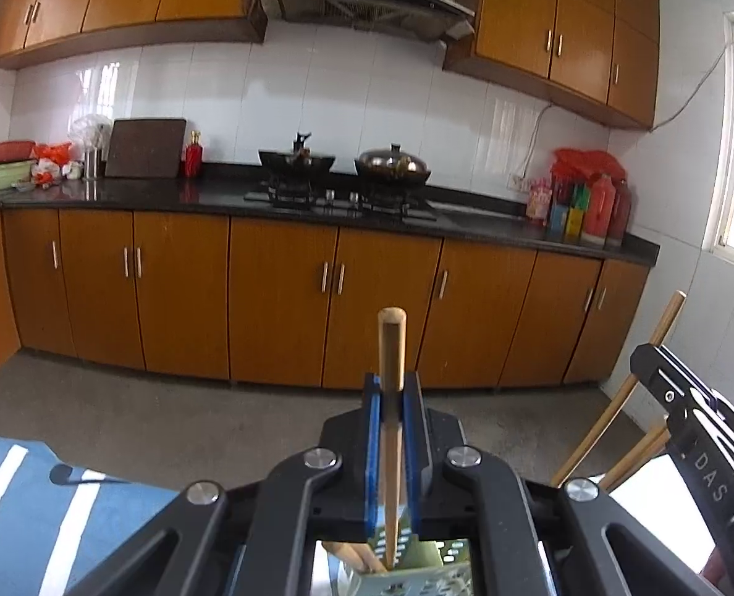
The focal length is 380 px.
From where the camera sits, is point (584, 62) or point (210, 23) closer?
point (210, 23)

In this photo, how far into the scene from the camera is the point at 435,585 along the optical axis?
0.201 m

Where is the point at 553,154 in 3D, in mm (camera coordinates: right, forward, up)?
(998, 1772, 777)

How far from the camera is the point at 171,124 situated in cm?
144.9

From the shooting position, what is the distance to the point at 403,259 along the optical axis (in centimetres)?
131.1

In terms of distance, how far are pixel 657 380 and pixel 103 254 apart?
59.27 inches

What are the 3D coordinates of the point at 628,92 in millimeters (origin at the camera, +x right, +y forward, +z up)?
(1259, 1325, 1009)

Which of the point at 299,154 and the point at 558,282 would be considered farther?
the point at 558,282

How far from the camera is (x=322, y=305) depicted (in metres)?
1.339

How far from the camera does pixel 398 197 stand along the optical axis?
147.5 cm

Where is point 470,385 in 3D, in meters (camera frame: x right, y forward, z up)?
(0.448, 1.585, -0.384)

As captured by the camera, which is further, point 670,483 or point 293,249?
point 293,249

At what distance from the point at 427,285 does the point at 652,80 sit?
1649 millimetres

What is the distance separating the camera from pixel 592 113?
157.1 cm

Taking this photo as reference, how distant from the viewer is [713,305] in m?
1.101

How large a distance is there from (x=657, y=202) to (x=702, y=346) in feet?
2.448

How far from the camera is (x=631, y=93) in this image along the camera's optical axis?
1.327 meters

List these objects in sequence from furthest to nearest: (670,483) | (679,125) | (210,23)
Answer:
1. (679,125)
2. (210,23)
3. (670,483)

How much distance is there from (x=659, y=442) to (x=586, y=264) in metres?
1.501

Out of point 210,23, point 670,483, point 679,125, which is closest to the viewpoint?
point 670,483

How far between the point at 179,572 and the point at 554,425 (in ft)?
5.665

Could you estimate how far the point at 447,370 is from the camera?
1.527 m

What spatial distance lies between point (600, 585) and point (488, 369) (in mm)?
1614
